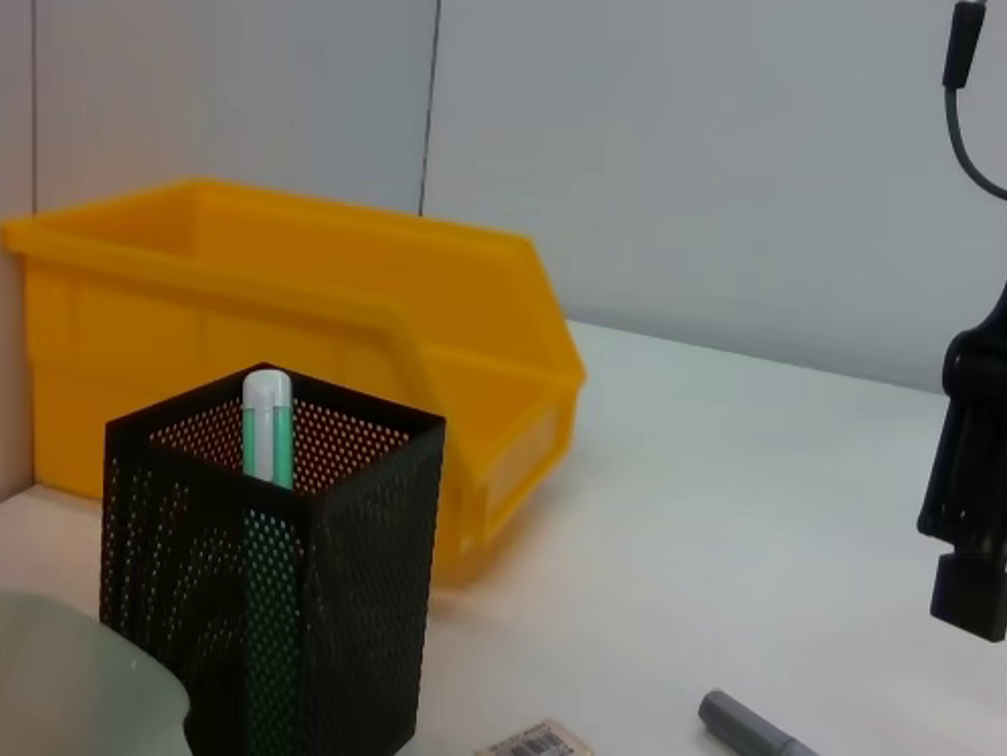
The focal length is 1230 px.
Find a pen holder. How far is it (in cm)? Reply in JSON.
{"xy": [280, 599], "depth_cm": 32.2}
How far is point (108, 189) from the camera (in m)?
0.563
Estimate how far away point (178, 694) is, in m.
0.319
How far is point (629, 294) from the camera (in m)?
0.865
